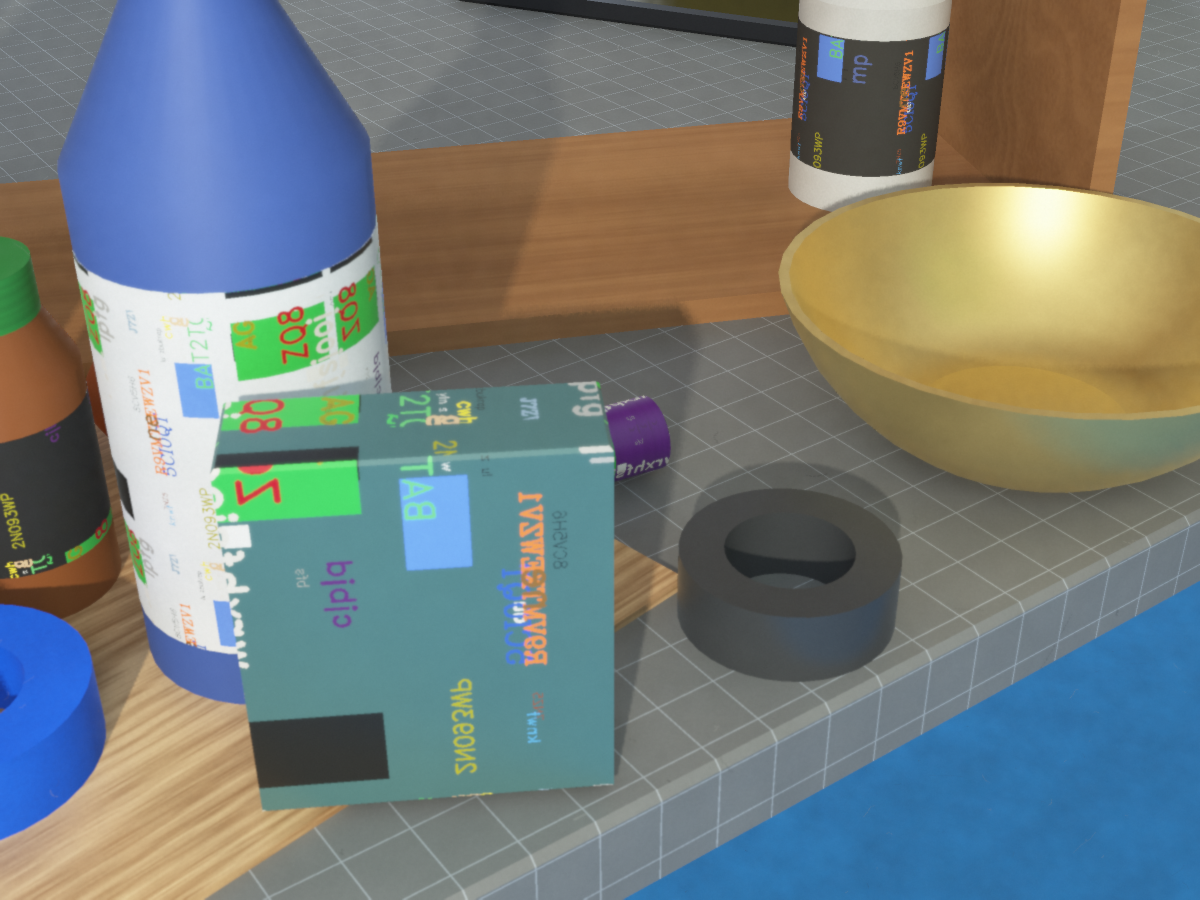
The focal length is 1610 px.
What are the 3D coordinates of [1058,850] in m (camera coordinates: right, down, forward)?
(0.435, 0.380, 1.531)

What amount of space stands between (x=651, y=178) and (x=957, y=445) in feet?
0.788

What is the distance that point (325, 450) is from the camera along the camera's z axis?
302mm

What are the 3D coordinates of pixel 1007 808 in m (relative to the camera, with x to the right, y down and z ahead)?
(0.399, 0.351, 1.578)

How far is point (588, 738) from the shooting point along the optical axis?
1.113 feet

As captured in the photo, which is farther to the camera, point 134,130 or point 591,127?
point 591,127

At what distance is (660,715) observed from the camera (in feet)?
1.215

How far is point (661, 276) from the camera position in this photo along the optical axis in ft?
1.791

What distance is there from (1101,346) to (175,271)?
30.3 centimetres

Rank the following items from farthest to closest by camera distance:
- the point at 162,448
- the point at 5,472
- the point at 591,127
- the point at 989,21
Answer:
the point at 591,127, the point at 989,21, the point at 5,472, the point at 162,448

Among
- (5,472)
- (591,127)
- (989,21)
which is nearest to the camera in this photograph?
(5,472)

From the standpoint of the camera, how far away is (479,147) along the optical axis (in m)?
0.647

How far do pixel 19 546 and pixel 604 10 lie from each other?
514 mm

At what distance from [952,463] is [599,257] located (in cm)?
17.6

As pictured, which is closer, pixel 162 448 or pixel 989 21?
pixel 162 448

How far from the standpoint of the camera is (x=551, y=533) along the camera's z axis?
12.23 inches

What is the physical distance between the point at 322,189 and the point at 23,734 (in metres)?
0.129

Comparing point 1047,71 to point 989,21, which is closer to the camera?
point 1047,71

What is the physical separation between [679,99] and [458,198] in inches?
6.25

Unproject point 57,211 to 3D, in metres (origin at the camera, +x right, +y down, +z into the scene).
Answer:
(-0.200, -0.088, 0.595)

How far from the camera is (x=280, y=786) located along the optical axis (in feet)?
1.107

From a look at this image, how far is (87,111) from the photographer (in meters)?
0.315

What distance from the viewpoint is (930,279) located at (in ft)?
1.681
